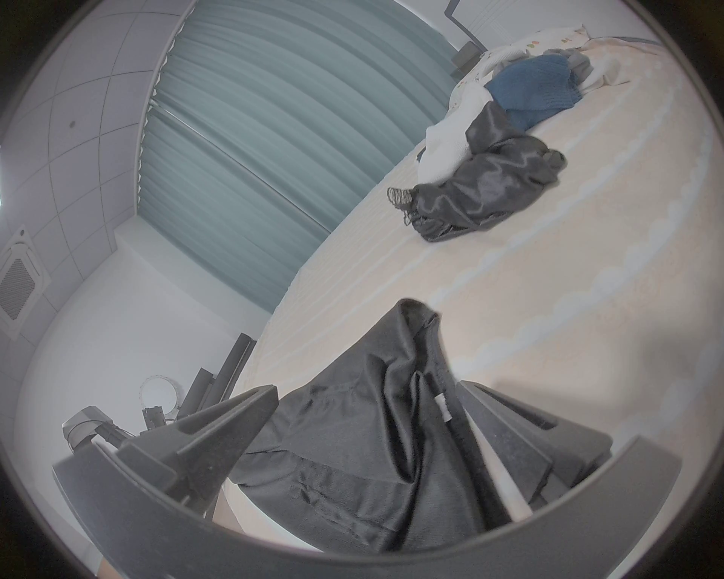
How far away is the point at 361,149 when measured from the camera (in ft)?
4.008

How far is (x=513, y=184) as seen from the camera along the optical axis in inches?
5.39

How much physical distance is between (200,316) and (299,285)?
207.5 centimetres

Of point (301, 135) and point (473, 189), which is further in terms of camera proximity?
point (301, 135)

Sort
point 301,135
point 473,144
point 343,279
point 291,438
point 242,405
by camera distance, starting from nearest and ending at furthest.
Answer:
point 242,405 → point 473,144 → point 291,438 → point 343,279 → point 301,135

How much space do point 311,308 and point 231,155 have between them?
1715 millimetres

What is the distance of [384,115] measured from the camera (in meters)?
1.044

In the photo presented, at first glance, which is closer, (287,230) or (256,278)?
(287,230)

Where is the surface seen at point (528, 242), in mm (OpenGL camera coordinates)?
(136, 38, -127)

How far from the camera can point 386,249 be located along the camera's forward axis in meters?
0.357

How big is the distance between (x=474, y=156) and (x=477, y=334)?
0.628 feet

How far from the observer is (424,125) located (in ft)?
3.457

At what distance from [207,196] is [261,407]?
7.646 ft

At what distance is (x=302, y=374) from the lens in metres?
0.325

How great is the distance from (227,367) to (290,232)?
175.4 cm

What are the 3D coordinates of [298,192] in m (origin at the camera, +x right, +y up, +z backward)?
(-0.529, 0.815, -1.487)

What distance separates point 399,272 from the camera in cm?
26.8

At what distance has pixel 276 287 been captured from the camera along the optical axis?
7.485 ft

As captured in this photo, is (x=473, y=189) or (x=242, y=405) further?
(x=473, y=189)

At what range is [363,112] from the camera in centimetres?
104.2

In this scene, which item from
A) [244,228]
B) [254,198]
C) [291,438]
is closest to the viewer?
[291,438]

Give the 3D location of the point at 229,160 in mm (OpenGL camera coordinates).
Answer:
(-1154, 1129, -1296)

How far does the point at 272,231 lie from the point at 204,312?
144.8cm
